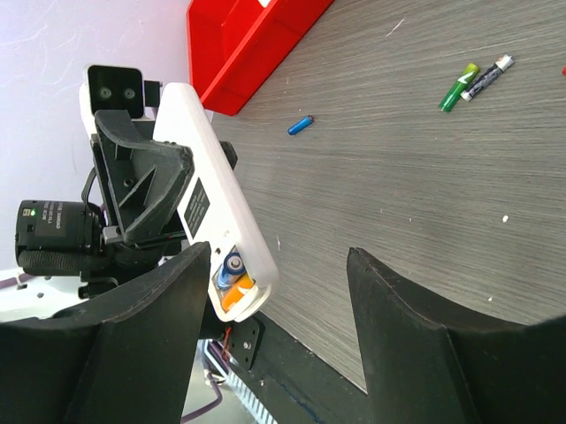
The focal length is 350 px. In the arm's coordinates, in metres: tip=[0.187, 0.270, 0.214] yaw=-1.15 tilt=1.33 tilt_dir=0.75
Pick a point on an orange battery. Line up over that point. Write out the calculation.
Orange battery: pixel (244, 284)
Where the gripper would land: (484, 282)
Offset right in the picture ≈ -0.021 m
Offset up in the picture ≈ -0.013 m
Picture right, in the arm's axes = (cos(yaw), sin(yaw)) = (cos(-1.15), sin(-1.15)) = (0.408, -0.913)
Picture up, in the arm's axes = (-sin(yaw), cos(yaw)) = (0.913, 0.408)
Move = offset right * picture right + offset up * picture up = -0.021 * (0.408, -0.913) + (-0.013) * (0.913, 0.408) = (-0.020, 0.014) m
Goal = tip + move = (0.187, 0.270) + (-0.020, 0.014) = (0.167, 0.284) m
Length of the move = sqrt((-0.020)^2 + 0.014^2) = 0.024 m
Lined up already (within 0.02 m)? 0.024 >= 0.02, so no
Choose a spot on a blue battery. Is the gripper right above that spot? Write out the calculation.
Blue battery: pixel (307, 119)
Where the gripper would land: (484, 282)
Offset right in the picture ≈ -0.179 m
Offset up in the picture ≈ 0.222 m
Picture right, in the arm's axes = (cos(yaw), sin(yaw)) = (cos(-1.15), sin(-1.15)) = (0.408, -0.913)
Picture up, in the arm's axes = (-sin(yaw), cos(yaw)) = (0.913, 0.408)
Move = offset right * picture right + offset up * picture up = -0.179 * (0.408, -0.913) + 0.222 * (0.913, 0.408) = (0.130, 0.254) m
Goal = tip + move = (0.187, 0.270) + (0.130, 0.254) = (0.317, 0.524) m
Length of the move = sqrt(0.130^2 + 0.254^2) = 0.285 m
Lined up (within 0.02 m)? 0.285 >= 0.02, so no
